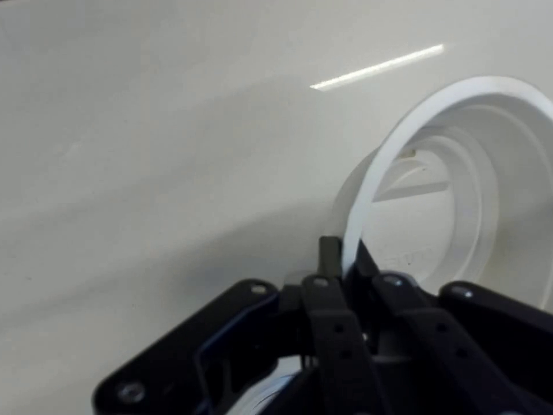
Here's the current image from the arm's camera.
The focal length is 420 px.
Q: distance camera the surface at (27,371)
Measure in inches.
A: Around 8.5 in
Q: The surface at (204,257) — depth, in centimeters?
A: Around 24.1 cm
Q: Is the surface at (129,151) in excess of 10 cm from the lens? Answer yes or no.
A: Yes
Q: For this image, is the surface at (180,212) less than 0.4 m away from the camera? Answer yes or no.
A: Yes
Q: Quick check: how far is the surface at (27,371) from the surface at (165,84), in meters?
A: Around 0.166 m
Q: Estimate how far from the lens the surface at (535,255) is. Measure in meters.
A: Around 0.216 m
